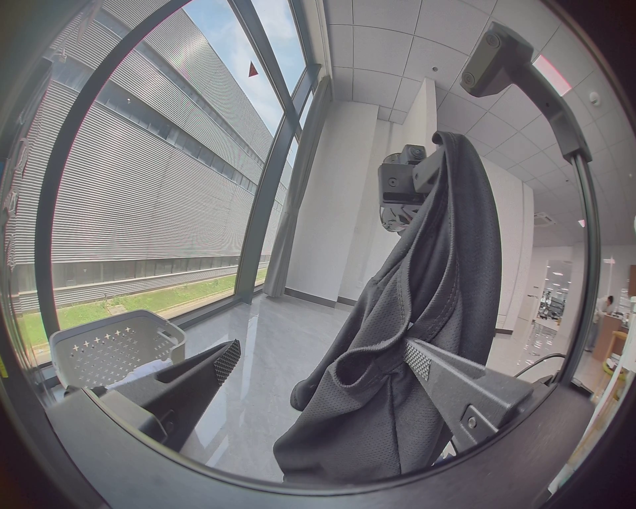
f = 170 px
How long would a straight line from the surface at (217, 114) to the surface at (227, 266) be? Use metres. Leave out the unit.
1.005
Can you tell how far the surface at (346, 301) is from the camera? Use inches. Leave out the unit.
82.0
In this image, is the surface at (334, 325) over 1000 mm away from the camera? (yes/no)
yes
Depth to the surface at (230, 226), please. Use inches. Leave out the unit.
44.9
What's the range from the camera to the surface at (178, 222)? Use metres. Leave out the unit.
0.730
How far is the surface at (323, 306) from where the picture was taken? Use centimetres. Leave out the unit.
180.2
